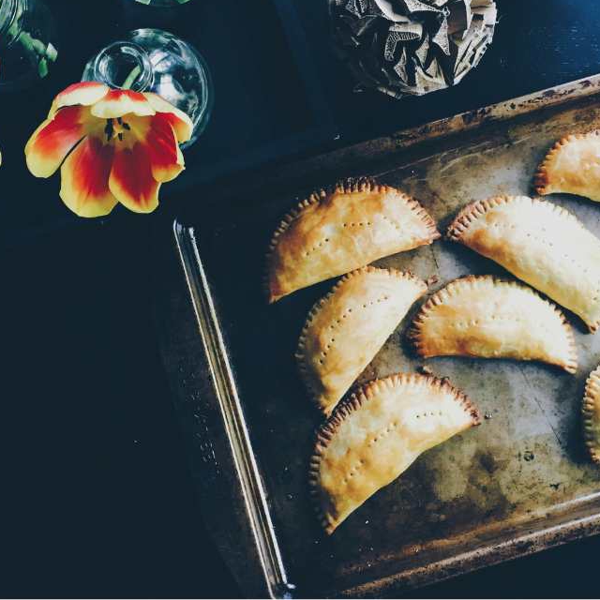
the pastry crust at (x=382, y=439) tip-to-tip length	0.130 m.
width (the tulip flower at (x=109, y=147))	0.093 m.
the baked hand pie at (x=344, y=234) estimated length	0.121 m.
